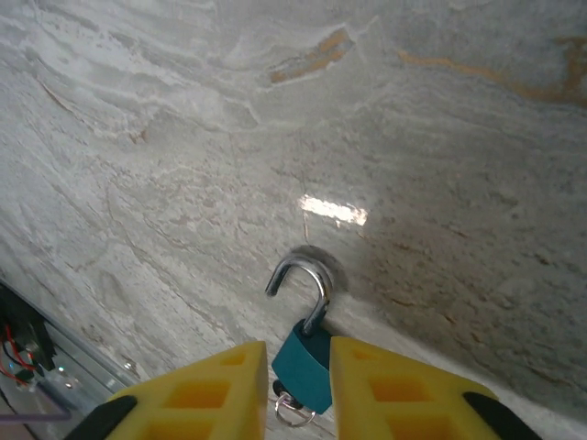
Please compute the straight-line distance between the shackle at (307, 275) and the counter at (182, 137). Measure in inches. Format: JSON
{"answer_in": 2.5}
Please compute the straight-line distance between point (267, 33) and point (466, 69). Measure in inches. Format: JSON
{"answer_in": 1.9}
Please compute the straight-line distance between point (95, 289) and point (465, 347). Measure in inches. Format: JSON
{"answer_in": 8.4}
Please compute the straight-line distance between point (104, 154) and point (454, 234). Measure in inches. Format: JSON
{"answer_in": 5.7}
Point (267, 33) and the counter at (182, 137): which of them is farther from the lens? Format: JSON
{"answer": "counter at (182, 137)"}
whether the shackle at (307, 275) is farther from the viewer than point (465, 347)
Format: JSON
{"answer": true}
